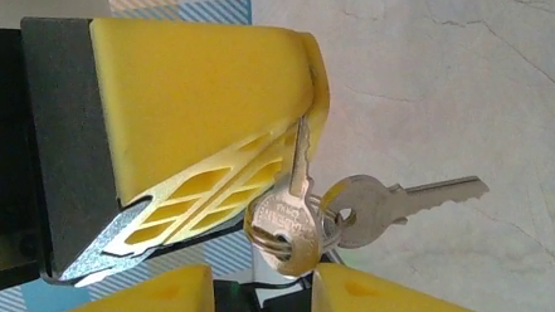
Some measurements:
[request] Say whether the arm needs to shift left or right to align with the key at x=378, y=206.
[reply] Hmm, right.
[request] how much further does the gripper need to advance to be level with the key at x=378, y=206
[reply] About 0.015 meters along the axis.
